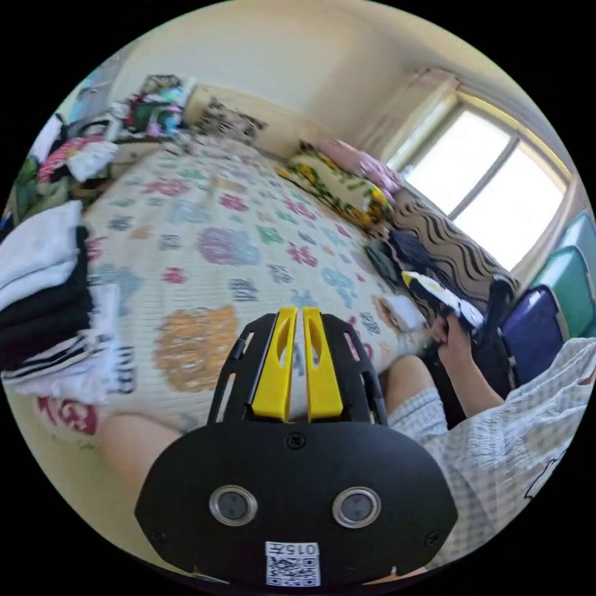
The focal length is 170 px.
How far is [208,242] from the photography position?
0.556 meters

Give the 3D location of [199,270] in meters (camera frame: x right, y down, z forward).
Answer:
(-0.312, -0.103, 0.477)

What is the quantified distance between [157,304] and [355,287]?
82.9 centimetres

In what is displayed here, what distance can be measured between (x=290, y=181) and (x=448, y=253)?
5.308ft

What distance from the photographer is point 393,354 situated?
72.8 centimetres

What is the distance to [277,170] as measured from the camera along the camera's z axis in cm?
158.5

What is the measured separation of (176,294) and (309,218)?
98.2cm

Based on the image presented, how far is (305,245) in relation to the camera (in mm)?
855

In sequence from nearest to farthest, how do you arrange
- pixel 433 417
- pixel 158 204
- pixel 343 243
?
pixel 433 417, pixel 158 204, pixel 343 243

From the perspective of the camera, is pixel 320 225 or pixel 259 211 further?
pixel 320 225

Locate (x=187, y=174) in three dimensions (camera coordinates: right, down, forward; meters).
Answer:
(-0.718, -0.817, 0.769)

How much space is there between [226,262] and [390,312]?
0.871 m

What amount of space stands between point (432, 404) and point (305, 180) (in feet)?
6.613

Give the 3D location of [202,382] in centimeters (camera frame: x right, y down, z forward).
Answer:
(-21.6, 17.2, 32.3)

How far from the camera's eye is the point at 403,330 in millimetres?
888

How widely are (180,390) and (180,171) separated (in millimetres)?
1242

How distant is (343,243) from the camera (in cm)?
115.3

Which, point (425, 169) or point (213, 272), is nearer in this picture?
point (213, 272)

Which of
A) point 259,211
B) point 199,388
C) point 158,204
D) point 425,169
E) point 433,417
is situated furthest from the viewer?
point 425,169

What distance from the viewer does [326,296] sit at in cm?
69.9

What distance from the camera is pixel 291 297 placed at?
1.966 ft

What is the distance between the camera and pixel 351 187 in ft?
4.524

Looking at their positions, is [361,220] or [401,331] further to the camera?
[361,220]
